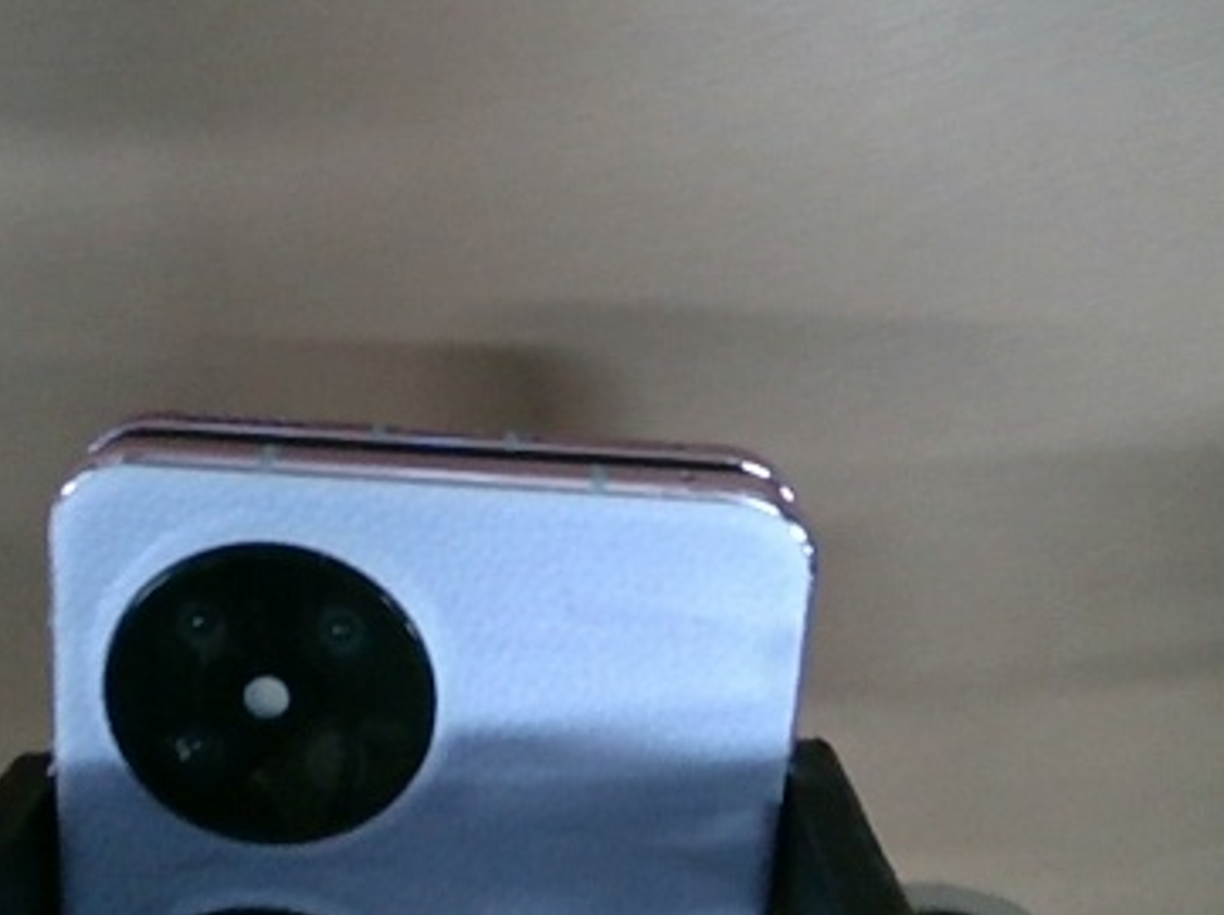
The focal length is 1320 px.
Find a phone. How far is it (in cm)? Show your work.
Location: (428, 709)
Edge pixels: (55, 765), (784, 765)
Size in the image = 784 − 55 = 729 px
Actual size ≈ 7.3 cm
Depth = focal length × actual size ÷ size in the image = 1320 × 7.3 ÷ 729 = 13.2 cm
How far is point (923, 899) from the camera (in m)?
0.210
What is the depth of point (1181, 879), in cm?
21.0
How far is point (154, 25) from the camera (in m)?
0.171
